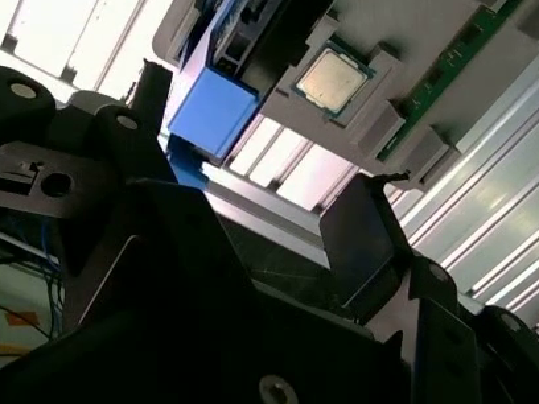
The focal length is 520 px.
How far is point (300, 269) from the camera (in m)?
1.449
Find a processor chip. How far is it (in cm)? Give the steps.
Location: (333, 79)
Edge pixels: (313, 102), (350, 60)
Apparent size = sqrt((350 - 313)**2 + (102 - 60)**2) = 56 px
Real size ~ 3.2 cm
Depth = focal length * real size / apparent size = 520 * 3.2 / 56 = 29.7 cm
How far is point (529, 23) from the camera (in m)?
0.299
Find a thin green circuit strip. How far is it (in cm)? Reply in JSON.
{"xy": [486, 23], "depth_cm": 28.6}
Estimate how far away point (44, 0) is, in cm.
30.7
